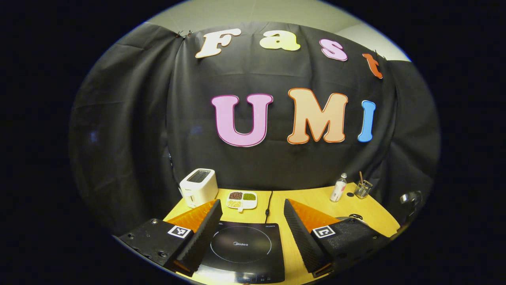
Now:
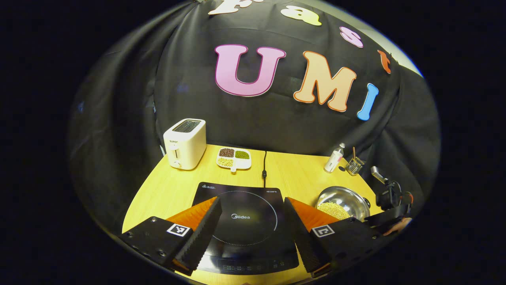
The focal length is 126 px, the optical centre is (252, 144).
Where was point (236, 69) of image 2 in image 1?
[233, 121]
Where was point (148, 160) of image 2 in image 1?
[168, 200]
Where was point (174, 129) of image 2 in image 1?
[188, 179]
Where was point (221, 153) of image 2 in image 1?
[231, 196]
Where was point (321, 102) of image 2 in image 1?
[316, 139]
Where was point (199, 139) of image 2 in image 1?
[210, 186]
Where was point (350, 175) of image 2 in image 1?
[359, 198]
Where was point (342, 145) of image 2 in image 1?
[344, 175]
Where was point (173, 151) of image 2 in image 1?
[189, 197]
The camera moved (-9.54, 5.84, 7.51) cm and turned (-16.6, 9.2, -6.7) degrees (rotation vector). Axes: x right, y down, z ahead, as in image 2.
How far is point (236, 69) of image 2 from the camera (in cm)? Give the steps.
Same point in image 1: (233, 121)
Lens distortion: too large to triangulate
Depth ~ 46.3 cm
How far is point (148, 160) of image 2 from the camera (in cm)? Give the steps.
Same point in image 1: (168, 200)
Lens distortion: too large to triangulate
Depth ~ 56.8 cm
